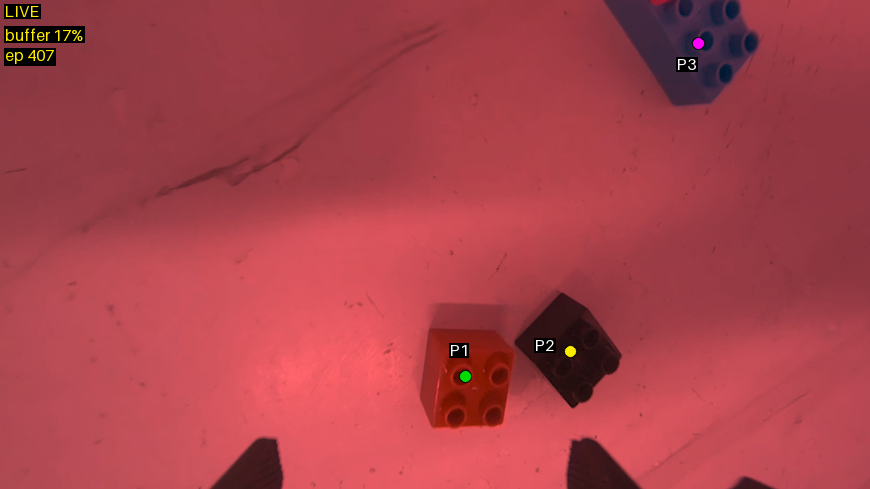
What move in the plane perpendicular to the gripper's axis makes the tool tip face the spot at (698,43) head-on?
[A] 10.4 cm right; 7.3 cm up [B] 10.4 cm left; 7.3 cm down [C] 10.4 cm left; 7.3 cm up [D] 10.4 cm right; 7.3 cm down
[A]
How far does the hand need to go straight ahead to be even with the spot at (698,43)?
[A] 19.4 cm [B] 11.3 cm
[B]
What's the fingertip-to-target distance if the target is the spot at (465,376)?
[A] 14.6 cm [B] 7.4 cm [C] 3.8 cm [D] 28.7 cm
[B]
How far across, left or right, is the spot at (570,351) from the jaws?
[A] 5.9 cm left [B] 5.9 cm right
[B]
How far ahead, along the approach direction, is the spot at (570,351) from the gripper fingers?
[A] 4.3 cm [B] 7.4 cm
[B]
